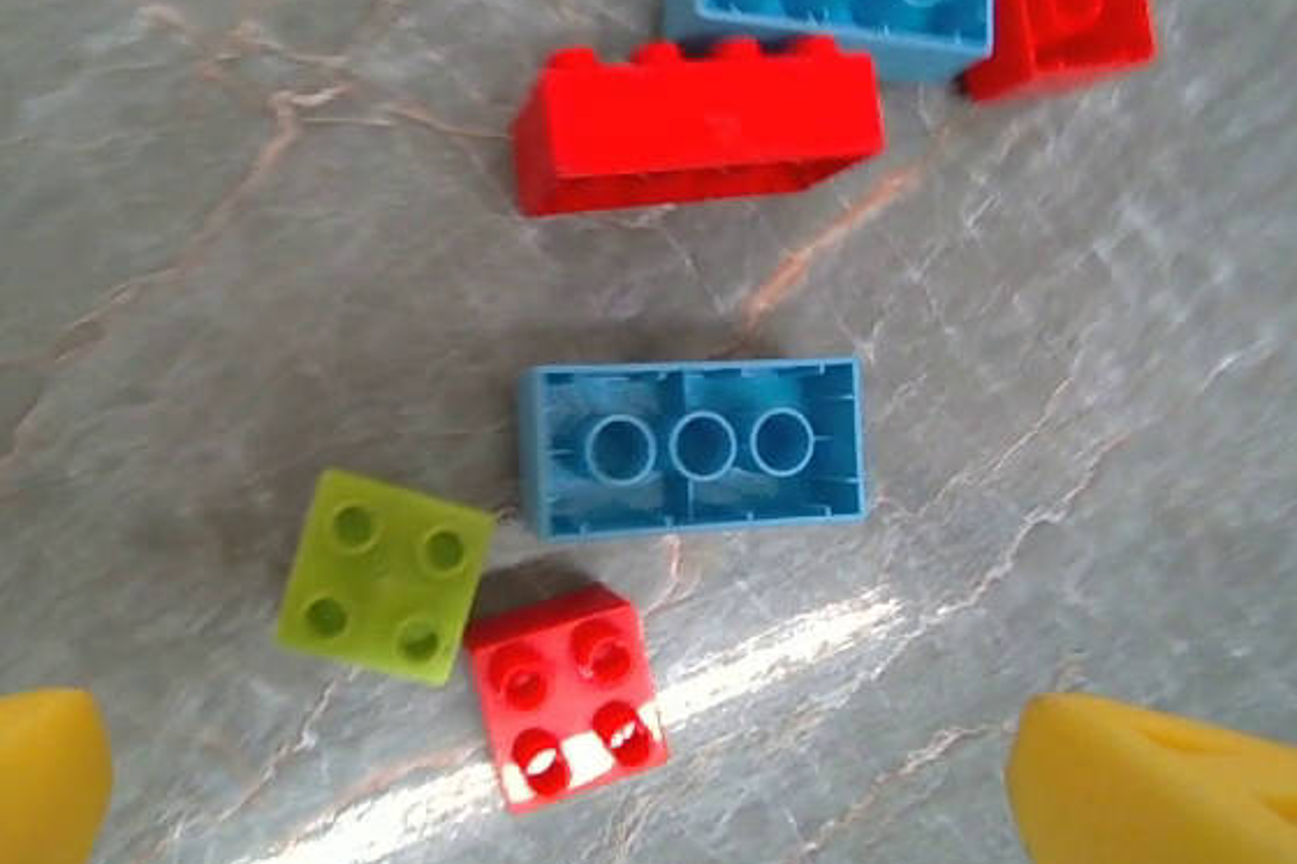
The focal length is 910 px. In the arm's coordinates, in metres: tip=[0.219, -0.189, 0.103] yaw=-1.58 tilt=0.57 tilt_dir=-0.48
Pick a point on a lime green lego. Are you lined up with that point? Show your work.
Lime green lego: pixel (387, 575)
Going straight down, the gripper lands at: (450, 616)
Error right in the image ≈ -0.010 m
Error up in the image ≈ 0.008 m
Image right, in the arm's axes = (cos(yaw), sin(yaw)) = (cos(-1.58), sin(-1.58)) = (-0.009, -1.000)
Image up, in the arm's axes = (-sin(yaw), cos(yaw)) = (1.000, -0.009)
Move = error right * image right + error up * image up = -0.010 * (-0.009, -1.000) + 0.008 * (1.000, -0.009) = (0.008, 0.010) m
Target = tip + move = (0.219, -0.189) + (0.008, 0.010) = (0.227, -0.179) m
Length of the move = sqrt(0.008^2 + 0.010^2) = 0.013 m
Lined up (within 0.02 m)? 0.013 < 0.02, so yes
